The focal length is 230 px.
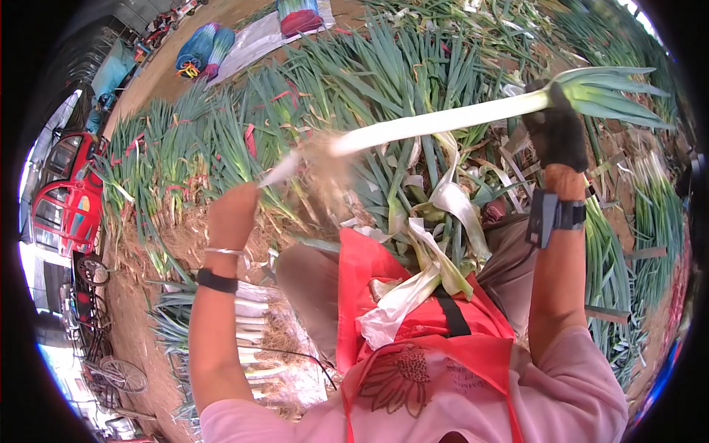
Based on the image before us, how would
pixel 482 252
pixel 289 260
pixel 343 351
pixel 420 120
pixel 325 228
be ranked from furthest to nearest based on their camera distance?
1. pixel 325 228
2. pixel 482 252
3. pixel 289 260
4. pixel 343 351
5. pixel 420 120

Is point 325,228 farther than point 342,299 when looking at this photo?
Yes

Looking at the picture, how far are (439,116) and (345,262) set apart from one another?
29.7 cm

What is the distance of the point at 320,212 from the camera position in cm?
85.5

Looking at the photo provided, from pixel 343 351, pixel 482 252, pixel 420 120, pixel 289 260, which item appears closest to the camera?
pixel 420 120

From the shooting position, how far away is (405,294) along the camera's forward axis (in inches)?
17.08

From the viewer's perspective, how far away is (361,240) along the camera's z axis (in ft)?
1.69

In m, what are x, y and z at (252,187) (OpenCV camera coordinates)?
(-0.169, -0.041, 0.323)

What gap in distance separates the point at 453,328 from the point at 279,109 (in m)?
1.07

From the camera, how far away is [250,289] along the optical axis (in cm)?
91.1

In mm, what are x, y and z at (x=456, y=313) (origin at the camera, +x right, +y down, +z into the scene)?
(173, 181, 359)

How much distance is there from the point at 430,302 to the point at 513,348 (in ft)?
0.71

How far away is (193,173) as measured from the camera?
90.4 cm

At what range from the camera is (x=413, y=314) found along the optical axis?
38.3 centimetres

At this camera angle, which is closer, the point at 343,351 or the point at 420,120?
the point at 420,120

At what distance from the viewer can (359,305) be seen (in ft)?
1.41

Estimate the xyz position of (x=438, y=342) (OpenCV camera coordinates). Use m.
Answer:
(0.083, 0.139, 0.206)

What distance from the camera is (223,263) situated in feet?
0.91

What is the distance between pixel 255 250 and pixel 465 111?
37.17 inches

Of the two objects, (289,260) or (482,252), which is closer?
(289,260)

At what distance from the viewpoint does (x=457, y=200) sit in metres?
0.60

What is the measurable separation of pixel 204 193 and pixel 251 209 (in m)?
0.80

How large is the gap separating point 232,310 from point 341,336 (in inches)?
7.93
